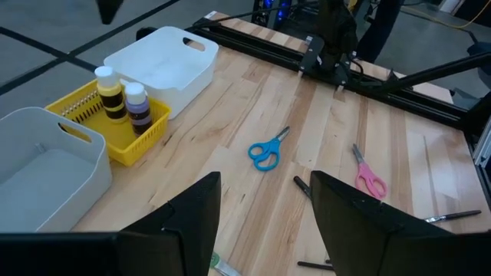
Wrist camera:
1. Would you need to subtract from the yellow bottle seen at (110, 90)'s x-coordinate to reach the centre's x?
No
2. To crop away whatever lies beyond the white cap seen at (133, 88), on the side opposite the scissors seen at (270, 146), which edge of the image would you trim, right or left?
Left
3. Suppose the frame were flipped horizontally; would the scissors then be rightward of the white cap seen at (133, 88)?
No
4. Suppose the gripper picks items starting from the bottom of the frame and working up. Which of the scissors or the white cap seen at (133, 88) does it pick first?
The scissors
